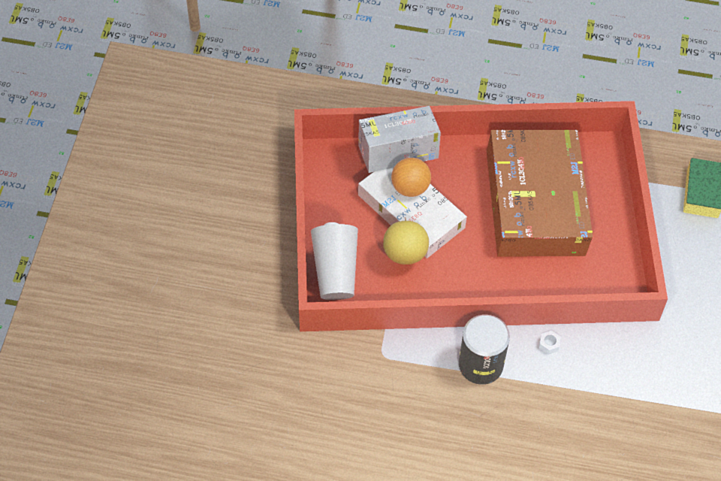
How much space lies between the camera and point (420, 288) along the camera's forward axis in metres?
2.556

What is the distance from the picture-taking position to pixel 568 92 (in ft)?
12.564

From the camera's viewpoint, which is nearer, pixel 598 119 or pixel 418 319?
pixel 418 319

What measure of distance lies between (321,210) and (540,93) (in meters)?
1.340

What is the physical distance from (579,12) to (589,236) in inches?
61.22

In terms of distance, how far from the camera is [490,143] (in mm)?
2647

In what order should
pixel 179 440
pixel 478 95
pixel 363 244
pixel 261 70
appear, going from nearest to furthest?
pixel 179 440
pixel 363 244
pixel 261 70
pixel 478 95

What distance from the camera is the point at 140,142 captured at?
270.7 cm

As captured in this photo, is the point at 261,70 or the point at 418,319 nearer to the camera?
the point at 418,319

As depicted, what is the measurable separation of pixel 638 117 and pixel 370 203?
1.367 m

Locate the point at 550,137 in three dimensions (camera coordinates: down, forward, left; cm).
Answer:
(-17.8, 264.1, -33.1)

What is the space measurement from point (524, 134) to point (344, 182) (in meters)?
0.325

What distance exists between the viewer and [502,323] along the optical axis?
240.2cm

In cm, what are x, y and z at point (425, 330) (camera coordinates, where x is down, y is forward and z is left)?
(14.9, 251.8, -10.8)

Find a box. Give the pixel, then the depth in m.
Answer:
[399, 138], 2.582 m

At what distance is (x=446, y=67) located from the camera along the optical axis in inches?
152.20

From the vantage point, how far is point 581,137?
2723mm

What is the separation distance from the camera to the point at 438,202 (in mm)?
2601
